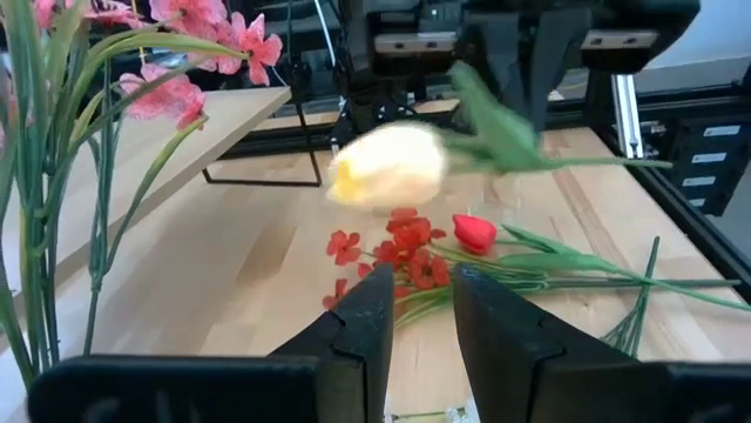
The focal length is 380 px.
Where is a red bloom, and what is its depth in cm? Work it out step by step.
Location: (475, 230)
Edge pixels: (454, 230), (494, 240)
Apparent size = √((494 - 454)² + (240 - 230)²) = 41 px
Actual size ≈ 4.1 cm
Distance from the camera = focal length · actual size / apparent size = 380 · 4.1 / 41 = 38.0 cm
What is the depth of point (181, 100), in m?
0.220
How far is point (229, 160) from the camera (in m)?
0.679
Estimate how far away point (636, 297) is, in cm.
33.1
